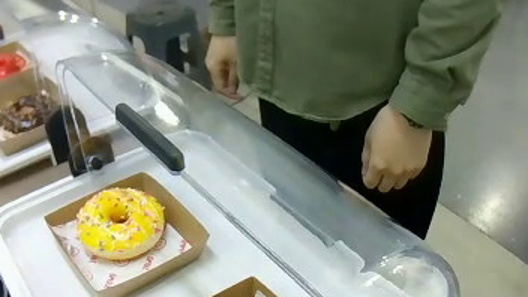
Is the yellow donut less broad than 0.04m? No.
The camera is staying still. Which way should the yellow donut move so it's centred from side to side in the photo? Right.
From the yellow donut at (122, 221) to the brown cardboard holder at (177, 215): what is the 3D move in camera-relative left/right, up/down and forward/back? 0.060m right, 0.007m up, 0.003m forward.
